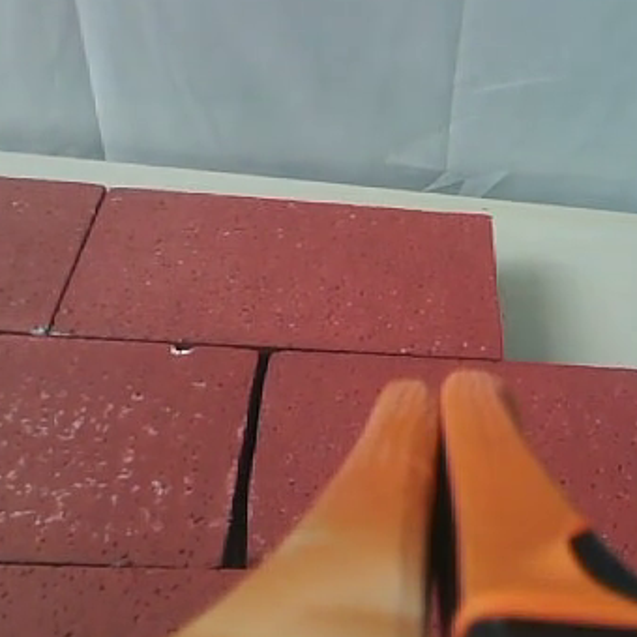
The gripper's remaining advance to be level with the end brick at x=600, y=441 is 29.3 centimeters.
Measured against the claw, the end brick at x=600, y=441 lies right.
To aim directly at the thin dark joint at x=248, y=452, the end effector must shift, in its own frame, down.
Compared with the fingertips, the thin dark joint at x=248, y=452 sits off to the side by 9.2 centimeters to the left.
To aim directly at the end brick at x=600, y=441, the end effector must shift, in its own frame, down.
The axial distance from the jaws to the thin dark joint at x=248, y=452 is 27.5 centimeters.
